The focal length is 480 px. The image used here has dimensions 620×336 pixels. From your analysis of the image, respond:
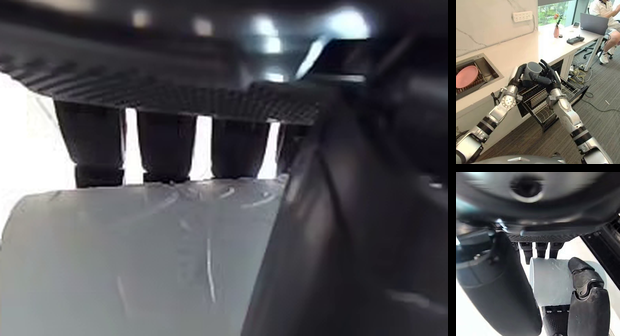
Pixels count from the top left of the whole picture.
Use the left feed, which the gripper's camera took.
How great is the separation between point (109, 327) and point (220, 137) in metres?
0.054

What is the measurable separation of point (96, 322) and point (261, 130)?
0.061 metres

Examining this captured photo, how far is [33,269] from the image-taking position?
98 mm

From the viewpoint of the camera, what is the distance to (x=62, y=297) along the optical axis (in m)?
0.096

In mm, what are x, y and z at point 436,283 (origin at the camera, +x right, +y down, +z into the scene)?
(22, 12, 47)

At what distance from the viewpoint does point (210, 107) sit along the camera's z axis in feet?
0.277

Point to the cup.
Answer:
(120, 322)

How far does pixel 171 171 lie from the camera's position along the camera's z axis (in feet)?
0.446

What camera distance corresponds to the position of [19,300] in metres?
0.095

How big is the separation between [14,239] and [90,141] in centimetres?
3.6

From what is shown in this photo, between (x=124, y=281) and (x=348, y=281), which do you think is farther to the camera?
(x=124, y=281)

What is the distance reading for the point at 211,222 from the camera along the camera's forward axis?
0.333 feet

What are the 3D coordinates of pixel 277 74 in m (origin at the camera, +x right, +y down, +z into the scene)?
(0.007, -0.012, 0.062)

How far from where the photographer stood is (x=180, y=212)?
0.104m

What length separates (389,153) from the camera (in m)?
0.048

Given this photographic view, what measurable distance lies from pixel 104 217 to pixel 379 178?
0.233 ft

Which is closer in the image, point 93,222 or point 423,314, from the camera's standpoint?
point 423,314
